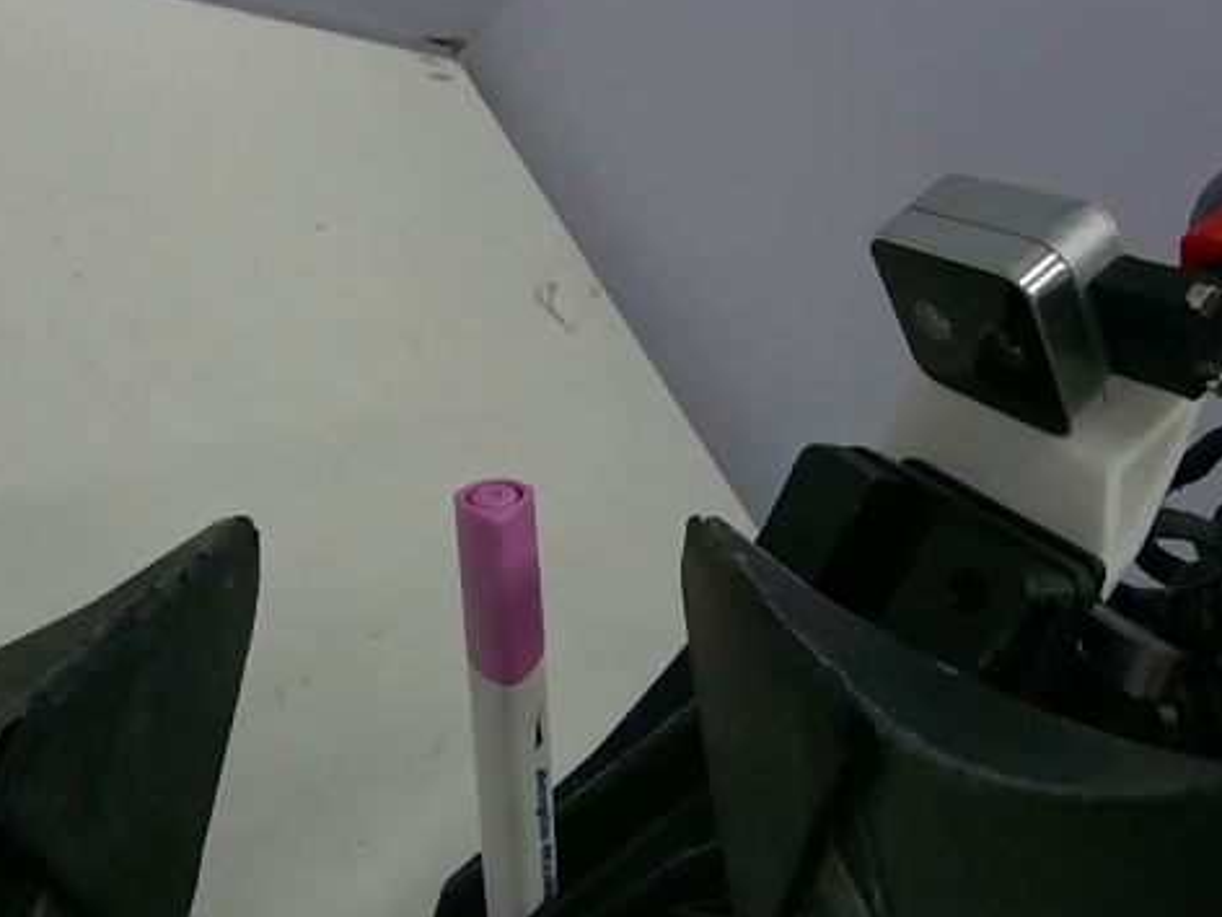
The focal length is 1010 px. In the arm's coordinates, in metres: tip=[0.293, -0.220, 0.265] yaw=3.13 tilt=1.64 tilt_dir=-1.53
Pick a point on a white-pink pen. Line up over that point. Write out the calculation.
White-pink pen: pixel (498, 534)
Going straight down, the gripper lands at: (483, 534)
Gap right in the image ≈ 0.002 m
Gap up in the image ≈ -0.001 m
Image right, in the arm's axes = (cos(yaw), sin(yaw)) = (cos(3.13), sin(3.13)) = (-1.000, 0.012)
Image up, in the arm's axes = (-sin(yaw), cos(yaw)) = (-0.012, -1.000)
Move = gap right · image right + gap up · image up = 0.002 · (-1.000, 0.012) + (-0.001) · (-0.012, -1.000) = (-0.002, 0.001) m
New position = tip + move = (0.293, -0.220) + (-0.002, 0.001) = (0.291, -0.219) m
Length of the move = √((-0.002)² + 0.001²) = 0.002 m
Lined up before moving (within 0.02 m)? 0.002 < 0.02, so yes
